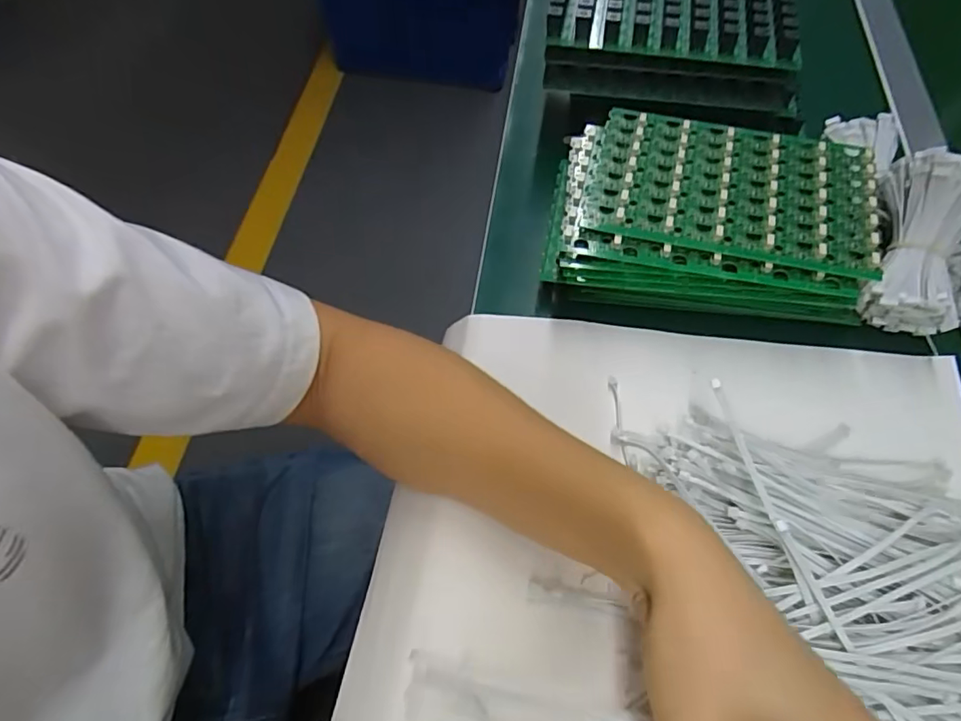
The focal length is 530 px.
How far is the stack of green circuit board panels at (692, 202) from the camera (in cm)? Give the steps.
Edge pixels: (553, 193), (882, 236)
True size: about 23.5 cm
Size in the image = sqrt((882 - 553)^2 + (236 - 193)^2) = 332 px
Distance = focal length * true size / size in the image = 530 * 23.5 / 332 = 37.5 cm
